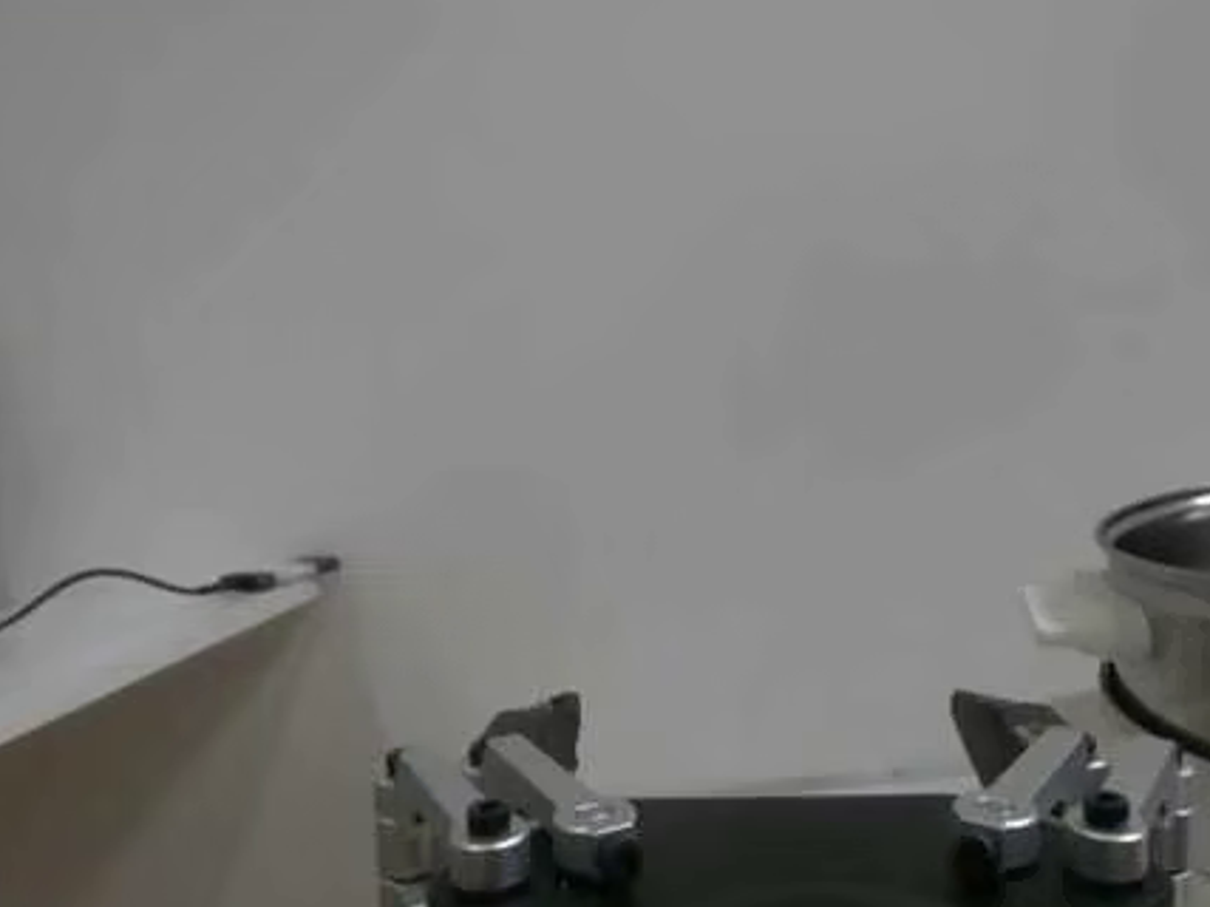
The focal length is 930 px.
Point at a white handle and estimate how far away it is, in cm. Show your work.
Pixel: (1086, 616)
Edges: (1033, 629), (1136, 609)
Span in pixels = sqrt((1136 - 1033)^2 + (629 - 609)^2) = 105 px
Physical span ≈ 4.3 cm
Depth = focal length * physical span / span in pixels = 930 * 4.3 / 105 = 38.1 cm
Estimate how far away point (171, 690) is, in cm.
73.6
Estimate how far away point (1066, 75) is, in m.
0.652
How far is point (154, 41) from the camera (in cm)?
68.7
